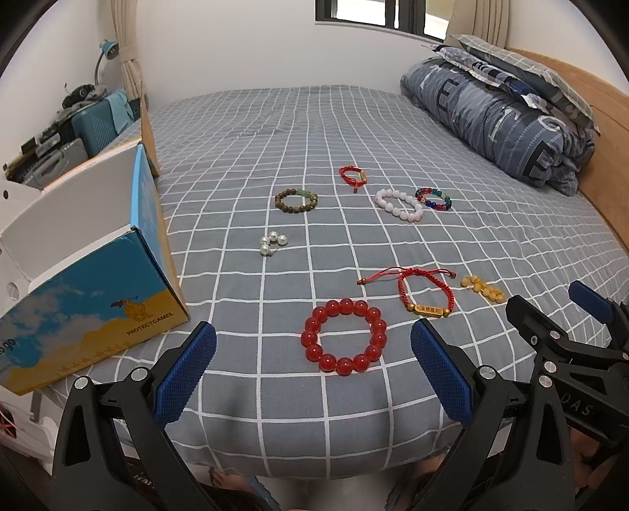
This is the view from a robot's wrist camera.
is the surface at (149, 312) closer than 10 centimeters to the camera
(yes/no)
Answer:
No.
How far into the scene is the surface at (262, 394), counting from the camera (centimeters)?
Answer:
15.8
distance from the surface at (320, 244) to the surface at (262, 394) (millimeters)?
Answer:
174
